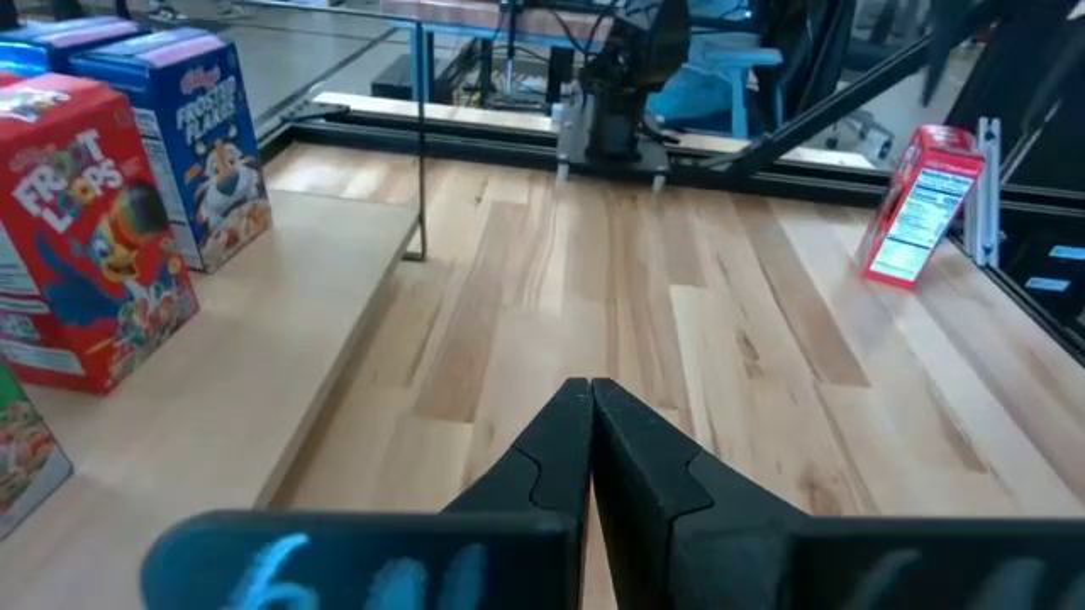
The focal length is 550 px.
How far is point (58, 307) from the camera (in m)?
0.227
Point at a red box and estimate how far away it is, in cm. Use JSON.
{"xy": [95, 287], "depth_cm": 24.2}
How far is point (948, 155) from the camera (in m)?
0.430
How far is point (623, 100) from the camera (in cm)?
58.8
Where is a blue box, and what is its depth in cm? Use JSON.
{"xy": [39, 48], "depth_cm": 27.5}
